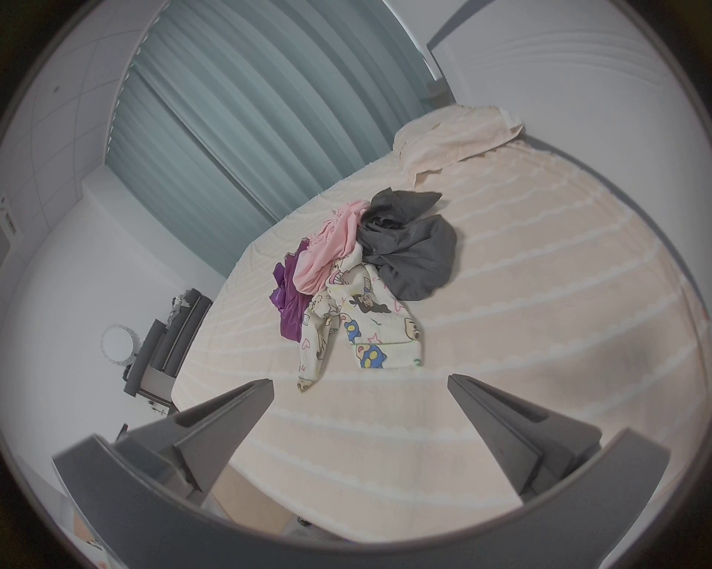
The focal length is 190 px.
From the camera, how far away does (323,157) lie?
1.294 metres

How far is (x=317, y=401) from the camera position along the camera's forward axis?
0.984 feet

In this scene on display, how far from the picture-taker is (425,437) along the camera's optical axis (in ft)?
0.609

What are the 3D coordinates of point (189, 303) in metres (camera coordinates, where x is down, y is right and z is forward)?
(0.253, -2.246, 2.094)

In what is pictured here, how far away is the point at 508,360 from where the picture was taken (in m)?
0.185

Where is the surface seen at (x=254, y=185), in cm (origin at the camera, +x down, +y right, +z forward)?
(-90.6, -91.1, 149.9)

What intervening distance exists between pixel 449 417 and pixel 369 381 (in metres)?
0.127

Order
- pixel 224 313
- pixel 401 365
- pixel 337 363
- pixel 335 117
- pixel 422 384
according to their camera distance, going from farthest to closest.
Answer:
pixel 335 117
pixel 224 313
pixel 337 363
pixel 401 365
pixel 422 384

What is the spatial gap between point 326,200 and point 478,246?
89.7 centimetres

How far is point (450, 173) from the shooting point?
488 mm

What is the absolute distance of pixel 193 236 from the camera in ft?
6.667

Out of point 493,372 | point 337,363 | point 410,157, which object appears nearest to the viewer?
point 493,372

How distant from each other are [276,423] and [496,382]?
38.5cm

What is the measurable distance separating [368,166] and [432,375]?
1.121 metres

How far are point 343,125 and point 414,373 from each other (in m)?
1.520

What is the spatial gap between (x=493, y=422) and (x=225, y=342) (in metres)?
0.883

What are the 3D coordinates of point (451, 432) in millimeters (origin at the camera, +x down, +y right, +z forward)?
(172, 112, 174)

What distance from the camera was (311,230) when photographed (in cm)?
84.4

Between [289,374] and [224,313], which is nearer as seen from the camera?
[289,374]

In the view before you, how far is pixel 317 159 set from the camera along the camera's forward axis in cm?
131.2

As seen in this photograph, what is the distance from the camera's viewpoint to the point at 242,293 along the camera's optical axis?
0.909 m

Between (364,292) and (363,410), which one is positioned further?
(364,292)

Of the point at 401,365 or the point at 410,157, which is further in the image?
the point at 410,157
